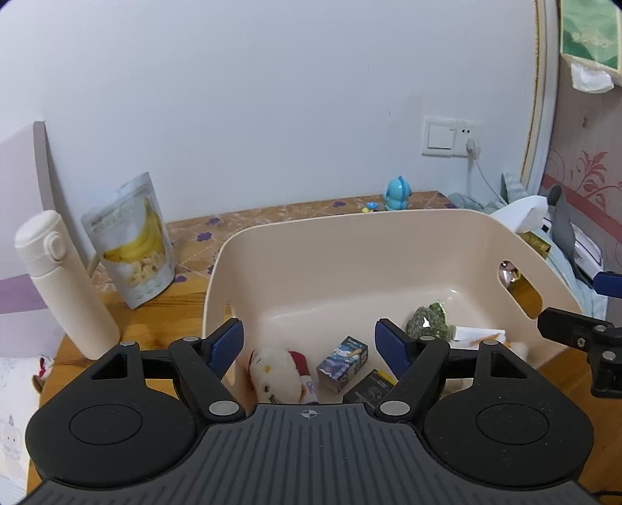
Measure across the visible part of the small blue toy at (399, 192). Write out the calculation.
True span ~ 5.6 cm
Endpoints: (382, 196), (411, 190)
Apparent span = sqrt((411 - 382)**2 + (196 - 190)**2) = 30 px
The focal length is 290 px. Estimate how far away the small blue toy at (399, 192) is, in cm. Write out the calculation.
Depth = focal length * true span / apparent span = 290 * 5.6 / 30 = 54.1 cm
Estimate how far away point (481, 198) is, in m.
0.69
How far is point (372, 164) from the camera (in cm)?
57.7
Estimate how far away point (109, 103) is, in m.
0.38
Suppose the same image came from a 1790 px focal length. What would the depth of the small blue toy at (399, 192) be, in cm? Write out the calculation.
Depth = focal length * true span / apparent span = 1790 * 5.6 / 30 = 334.1 cm
